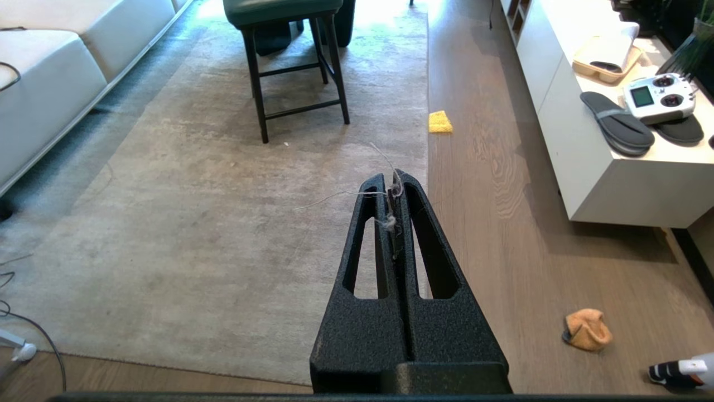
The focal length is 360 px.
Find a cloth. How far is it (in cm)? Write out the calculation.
Location: (587, 330)
Edges: (564, 341), (605, 323)
Size in pixels = √((605 - 564)² + (341 - 323)²) = 45 px
True size ≈ 12.9 cm
Depth = focal length × true size / size in pixels = 360 × 12.9 / 45 = 103.2 cm
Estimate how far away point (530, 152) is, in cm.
160.5
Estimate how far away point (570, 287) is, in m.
1.20
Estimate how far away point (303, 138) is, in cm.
169.1
